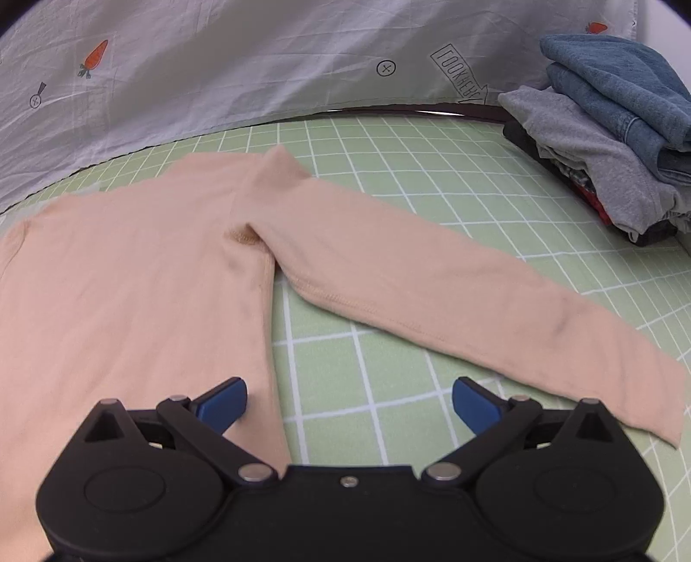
The nearer to the camera, of the spot at pixel 550,224 and the spot at pixel 413,389, is the spot at pixel 413,389.
Looking through the camera, the spot at pixel 427,125 is about forty-two centimetres away.
The spot at pixel 169,148 sits thirty-seven centimetres from the camera.
The spot at pixel 412,104 is at a depth of forty-two centimetres.
As far as I can tell, the spot at pixel 386,36 is thirty-two centimetres from the camera.
